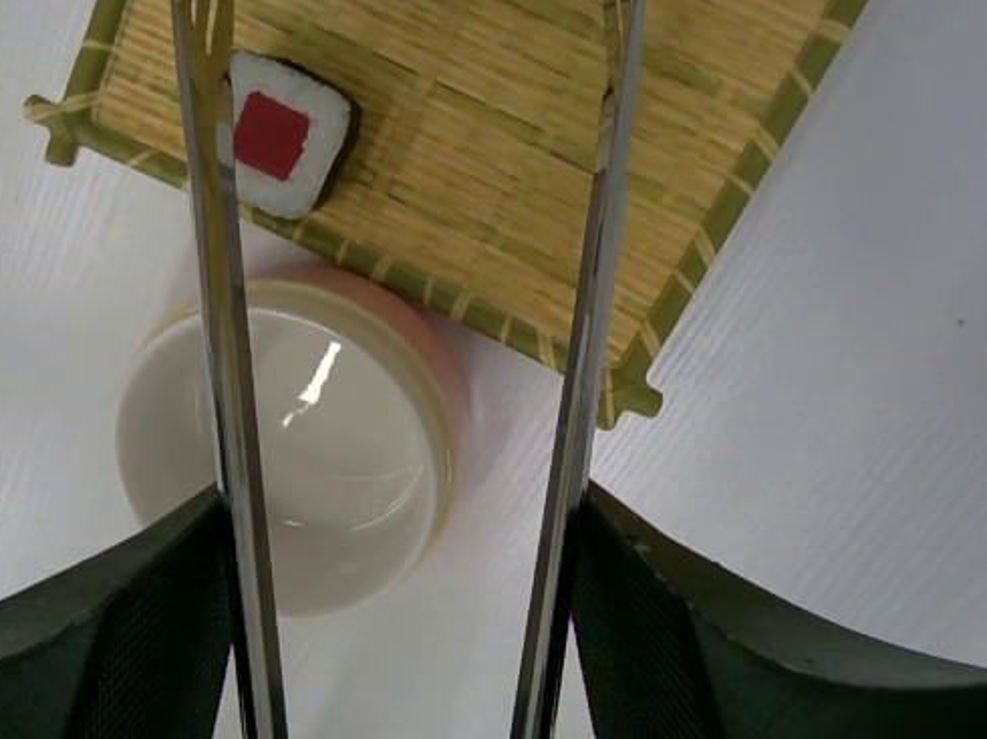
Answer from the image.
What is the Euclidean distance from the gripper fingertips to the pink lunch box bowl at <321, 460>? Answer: 15.0 cm
